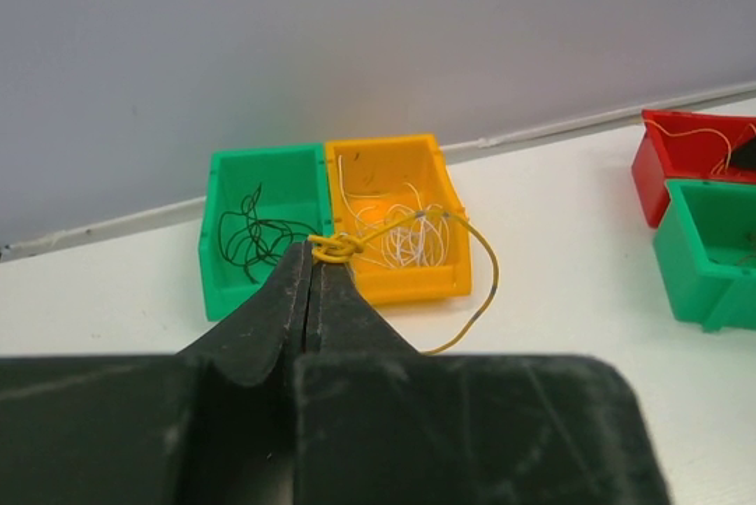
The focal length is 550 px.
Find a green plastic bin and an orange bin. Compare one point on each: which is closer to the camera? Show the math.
Green plastic bin: at (717, 239), depth ≈ 54.3 cm
Orange bin: at (382, 179), depth ≈ 61.6 cm
Compare the depths: 54.3 < 61.6
Closer to the camera: green plastic bin
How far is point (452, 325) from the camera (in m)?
0.501
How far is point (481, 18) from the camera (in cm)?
60.9
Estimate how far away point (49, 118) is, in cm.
54.9
